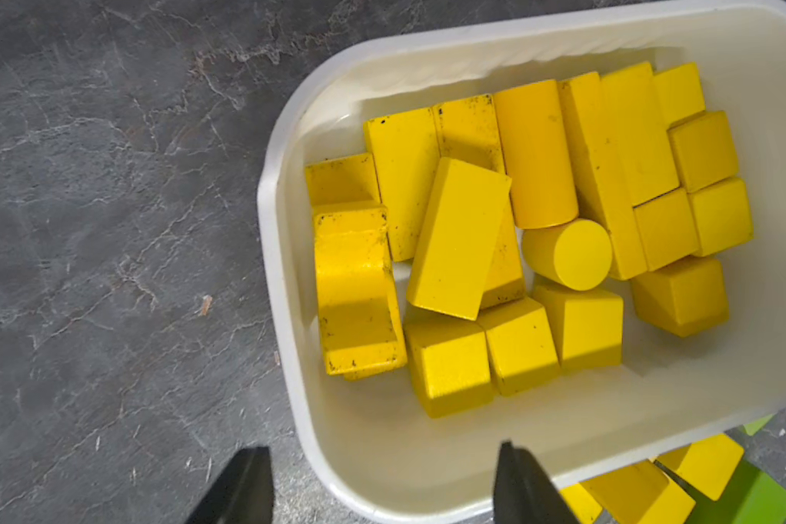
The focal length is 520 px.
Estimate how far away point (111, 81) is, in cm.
21.6
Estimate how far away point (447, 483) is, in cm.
19.5
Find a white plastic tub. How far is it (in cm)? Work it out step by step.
Position in the image: (405, 466)
Edge pixels: (531, 18), (593, 475)
Span in pixels = sqrt((593 - 531)**2 + (475 - 18)**2) = 461 px
Physical span ~ 16.2 cm
Distance = focal length * physical span / span in pixels = 520 * 16.2 / 461 = 18.3 cm
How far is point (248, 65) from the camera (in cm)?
22.7
